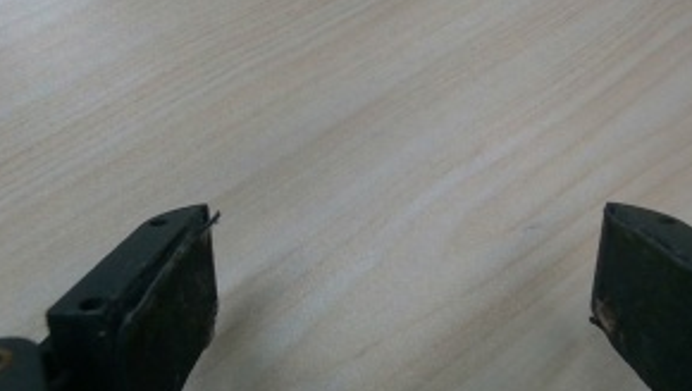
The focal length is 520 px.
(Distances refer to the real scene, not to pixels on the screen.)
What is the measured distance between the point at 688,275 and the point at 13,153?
0.145m

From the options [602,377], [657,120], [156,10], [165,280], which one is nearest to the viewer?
[165,280]

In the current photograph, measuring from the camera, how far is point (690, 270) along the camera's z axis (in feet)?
0.221

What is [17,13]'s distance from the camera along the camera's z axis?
15.3 centimetres

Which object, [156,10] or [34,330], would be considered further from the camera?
[156,10]

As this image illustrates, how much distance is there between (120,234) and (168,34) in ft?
0.203

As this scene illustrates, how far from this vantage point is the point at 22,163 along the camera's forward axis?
0.129 meters

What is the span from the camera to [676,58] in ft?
0.468

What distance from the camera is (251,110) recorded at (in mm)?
136

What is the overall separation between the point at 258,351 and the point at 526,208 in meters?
0.069

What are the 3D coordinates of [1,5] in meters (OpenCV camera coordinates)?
(-0.101, -0.056, 0.155)

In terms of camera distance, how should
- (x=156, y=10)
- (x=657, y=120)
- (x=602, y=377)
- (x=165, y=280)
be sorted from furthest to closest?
(x=156, y=10), (x=657, y=120), (x=602, y=377), (x=165, y=280)

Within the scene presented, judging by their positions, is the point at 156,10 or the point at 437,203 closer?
the point at 437,203

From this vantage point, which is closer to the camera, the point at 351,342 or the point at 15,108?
the point at 351,342

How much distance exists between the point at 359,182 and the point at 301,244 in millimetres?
21

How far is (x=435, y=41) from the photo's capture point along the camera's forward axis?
14.6 cm

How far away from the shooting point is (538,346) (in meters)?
0.106

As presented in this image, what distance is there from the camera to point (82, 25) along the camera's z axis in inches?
5.93

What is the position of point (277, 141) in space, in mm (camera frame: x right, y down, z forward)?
(-17, -13, 131)

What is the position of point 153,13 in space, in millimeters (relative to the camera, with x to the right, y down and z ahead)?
(-56, -53, 153)

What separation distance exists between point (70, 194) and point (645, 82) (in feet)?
0.497

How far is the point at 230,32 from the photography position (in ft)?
0.488

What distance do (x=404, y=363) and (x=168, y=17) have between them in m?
0.116
